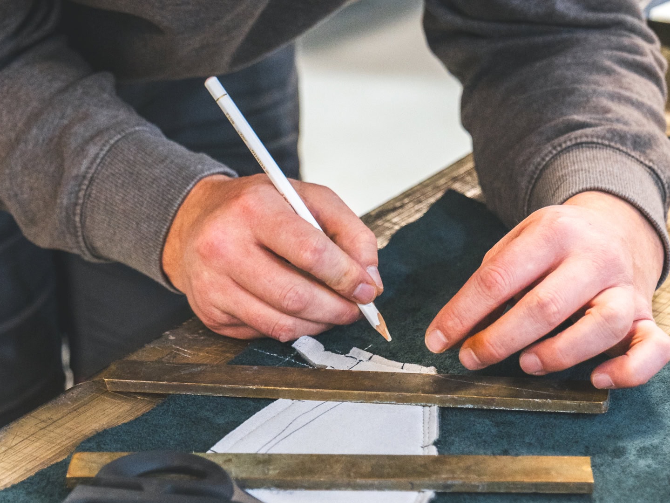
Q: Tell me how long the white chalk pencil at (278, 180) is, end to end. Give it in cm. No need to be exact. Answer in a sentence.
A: The object referred to as the white chalk pencil at (278, 180) is roughly 18 cm long.
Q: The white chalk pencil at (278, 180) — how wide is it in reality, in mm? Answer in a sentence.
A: From the image, the width of the white chalk pencil at (278, 180) is estimated at 7 mm.
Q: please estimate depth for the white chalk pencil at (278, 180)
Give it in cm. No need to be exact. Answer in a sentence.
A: In this image, the depth of the white chalk pencil at (278, 180) is roughly 68 cm.
